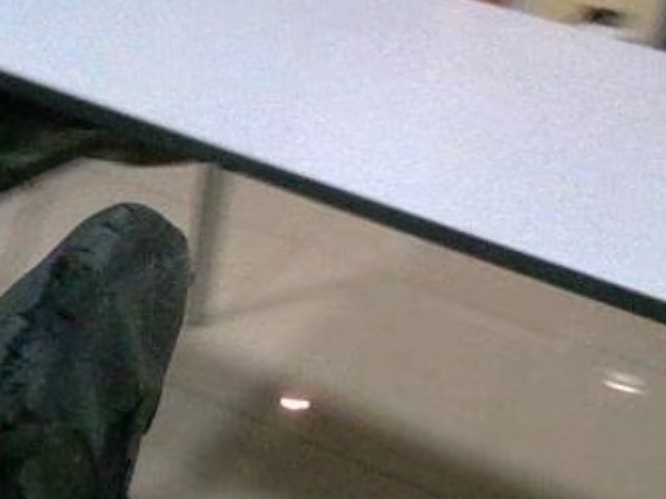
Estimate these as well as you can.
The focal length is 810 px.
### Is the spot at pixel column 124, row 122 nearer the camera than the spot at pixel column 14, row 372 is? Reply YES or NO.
NO.

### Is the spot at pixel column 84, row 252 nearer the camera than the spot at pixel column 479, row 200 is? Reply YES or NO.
YES.

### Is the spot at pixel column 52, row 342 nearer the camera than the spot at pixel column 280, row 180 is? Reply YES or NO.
YES.

